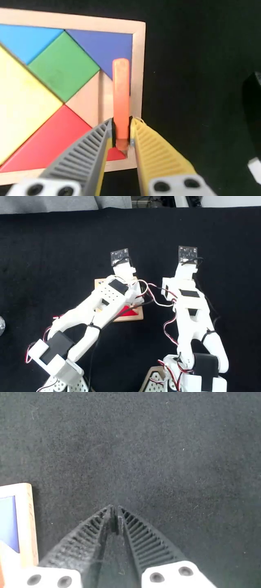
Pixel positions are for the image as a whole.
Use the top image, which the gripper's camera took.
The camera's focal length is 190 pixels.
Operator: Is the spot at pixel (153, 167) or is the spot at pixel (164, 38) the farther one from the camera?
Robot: spot at pixel (164, 38)
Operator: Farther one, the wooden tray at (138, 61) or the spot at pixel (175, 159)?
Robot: wooden tray at (138, 61)
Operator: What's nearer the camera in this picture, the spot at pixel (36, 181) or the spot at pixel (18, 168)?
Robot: spot at pixel (36, 181)
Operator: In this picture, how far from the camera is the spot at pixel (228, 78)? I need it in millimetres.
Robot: 181
